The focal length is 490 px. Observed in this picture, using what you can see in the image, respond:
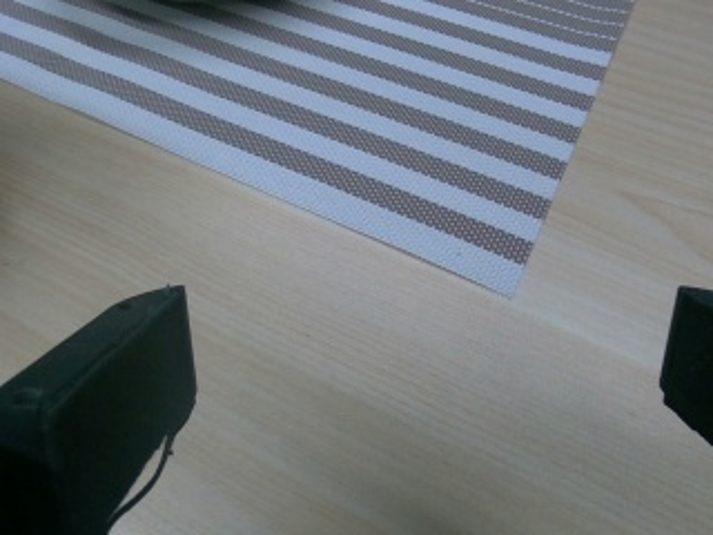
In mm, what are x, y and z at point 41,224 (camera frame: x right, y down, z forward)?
(-120, -17, 191)

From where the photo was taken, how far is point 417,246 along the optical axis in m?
0.178

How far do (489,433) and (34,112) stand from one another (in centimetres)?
23.2

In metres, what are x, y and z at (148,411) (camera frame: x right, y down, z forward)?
(-0.031, 0.021, 0.073)

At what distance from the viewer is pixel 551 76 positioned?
0.738 feet

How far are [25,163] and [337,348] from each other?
0.510 feet

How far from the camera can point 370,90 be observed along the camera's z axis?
223 mm

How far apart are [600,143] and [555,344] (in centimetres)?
9.9

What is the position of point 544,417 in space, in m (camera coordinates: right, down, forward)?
(0.058, 0.046, 0.145)

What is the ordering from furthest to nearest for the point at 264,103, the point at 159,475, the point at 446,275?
the point at 264,103 → the point at 446,275 → the point at 159,475

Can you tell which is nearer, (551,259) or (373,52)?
(551,259)

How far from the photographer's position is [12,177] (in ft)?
0.668

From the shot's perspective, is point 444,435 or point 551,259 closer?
point 444,435

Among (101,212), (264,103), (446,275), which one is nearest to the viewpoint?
(446,275)

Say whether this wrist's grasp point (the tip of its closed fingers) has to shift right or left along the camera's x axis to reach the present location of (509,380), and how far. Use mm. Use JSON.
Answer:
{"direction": "right", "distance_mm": 34}

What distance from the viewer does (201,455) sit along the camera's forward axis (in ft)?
0.474

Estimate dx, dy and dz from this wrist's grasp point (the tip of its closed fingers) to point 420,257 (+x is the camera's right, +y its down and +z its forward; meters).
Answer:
(0.008, -0.010, 0.065)

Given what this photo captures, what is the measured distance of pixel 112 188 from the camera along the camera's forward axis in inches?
7.81

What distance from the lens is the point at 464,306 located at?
0.543 ft

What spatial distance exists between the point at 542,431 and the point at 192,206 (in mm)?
149

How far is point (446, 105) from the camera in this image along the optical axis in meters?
0.217

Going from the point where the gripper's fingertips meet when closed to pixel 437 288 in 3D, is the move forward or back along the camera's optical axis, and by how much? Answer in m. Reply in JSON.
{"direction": "forward", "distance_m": 0.058}

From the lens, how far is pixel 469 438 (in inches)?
5.65

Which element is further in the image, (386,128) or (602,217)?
(386,128)

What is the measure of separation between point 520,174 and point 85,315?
0.558 ft

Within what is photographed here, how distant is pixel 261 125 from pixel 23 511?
0.593ft

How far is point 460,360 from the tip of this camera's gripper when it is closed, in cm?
5.4
